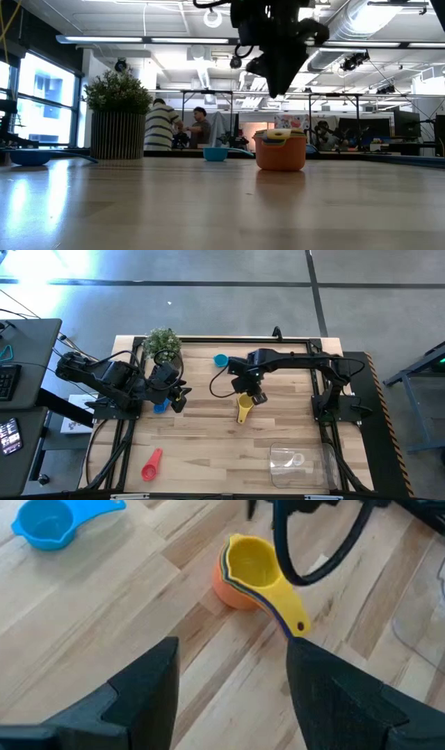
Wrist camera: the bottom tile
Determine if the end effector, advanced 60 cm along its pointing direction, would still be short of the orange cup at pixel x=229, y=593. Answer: no
